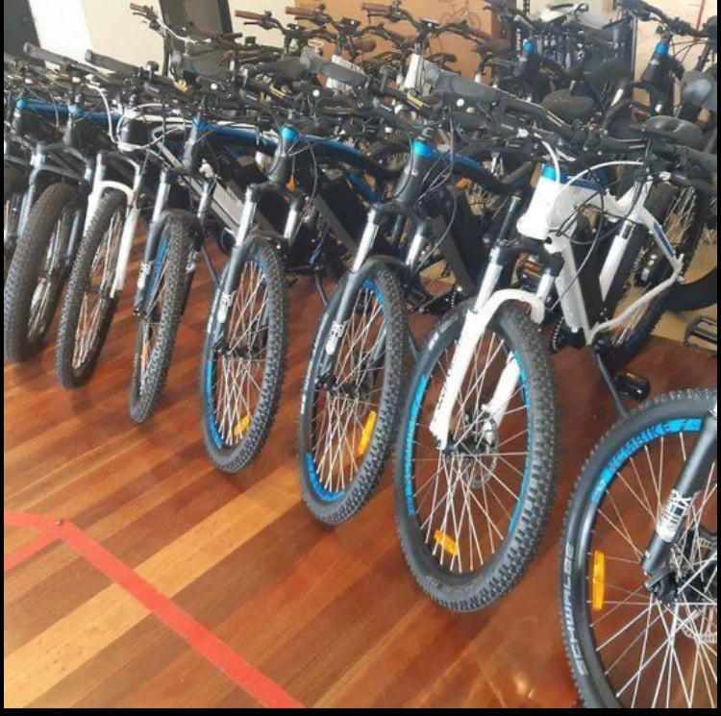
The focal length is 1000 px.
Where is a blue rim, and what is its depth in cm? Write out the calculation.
Pixel: (309, 454)
Edges: (320, 498), (374, 283)
Size in pixels = sqrt((374 - 320)**2 + (498 - 283)**2) = 222 px
True size ~ 53.0 cm
Distance from the camera = focal length * true size / size in pixels = 1000 * 53.0 / 222 = 238.7 cm
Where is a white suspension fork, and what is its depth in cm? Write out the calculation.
Pixel: (472, 341)
Edges: (441, 449), (510, 289)
Size in pixels = sqrt((510 - 441)**2 + (449 - 289)**2) = 174 px
True size ~ 36.1 cm
Distance from the camera = focal length * true size / size in pixels = 1000 * 36.1 / 174 = 207.5 cm
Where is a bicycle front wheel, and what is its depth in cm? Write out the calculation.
Pixel: (479, 464)
Edges: (456, 608), (502, 308)
Size in pixels = sqrt((502 - 456)**2 + (608 - 308)**2) = 304 px
True size ~ 66.9 cm
Distance from the camera = focal length * true size / size in pixels = 1000 * 66.9 / 304 = 220.1 cm
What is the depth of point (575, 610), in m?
1.931
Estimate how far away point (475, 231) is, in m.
2.655
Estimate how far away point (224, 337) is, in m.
2.541
